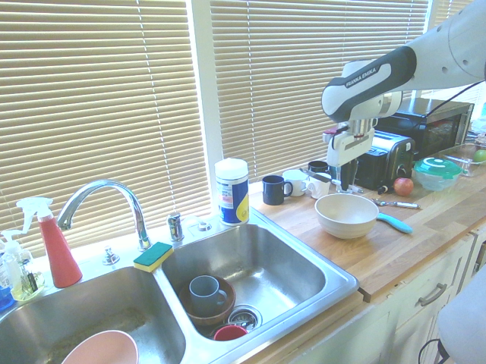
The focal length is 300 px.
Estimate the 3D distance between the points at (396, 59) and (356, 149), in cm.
34.9
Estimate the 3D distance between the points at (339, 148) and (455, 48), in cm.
35.2
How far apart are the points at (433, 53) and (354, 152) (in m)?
0.378
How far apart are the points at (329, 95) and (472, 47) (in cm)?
27.4
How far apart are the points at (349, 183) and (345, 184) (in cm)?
1.1
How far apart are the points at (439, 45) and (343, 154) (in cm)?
35.7
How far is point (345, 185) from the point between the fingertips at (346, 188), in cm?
2.0
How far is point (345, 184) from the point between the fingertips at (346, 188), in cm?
2.3
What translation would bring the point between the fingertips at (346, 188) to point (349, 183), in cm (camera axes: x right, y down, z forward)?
0.2, -1.6, -1.9
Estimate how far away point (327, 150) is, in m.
0.772
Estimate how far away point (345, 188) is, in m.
0.870
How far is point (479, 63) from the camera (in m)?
0.412
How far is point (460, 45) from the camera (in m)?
0.415
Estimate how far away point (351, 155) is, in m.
0.810
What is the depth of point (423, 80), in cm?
48.2
